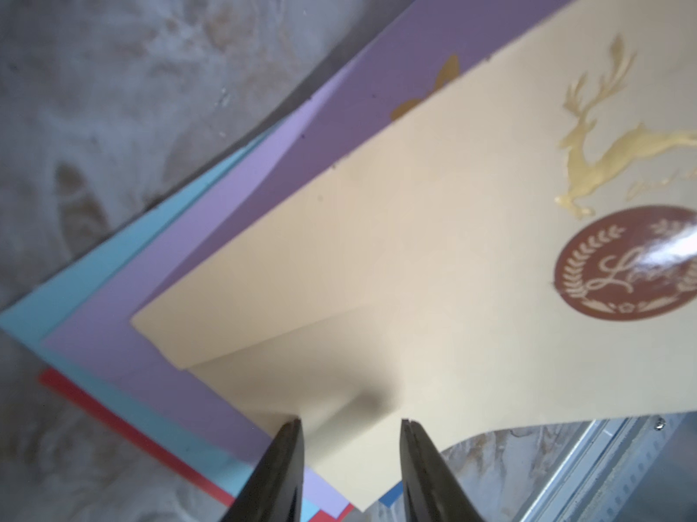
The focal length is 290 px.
horizontal and vertical fingertip correction for the gold deer at column 611, row 162: Right by 2.4 in and up by 3.1 in.
gripper approach distance the gold deer at column 611, row 162: 0.4 in.
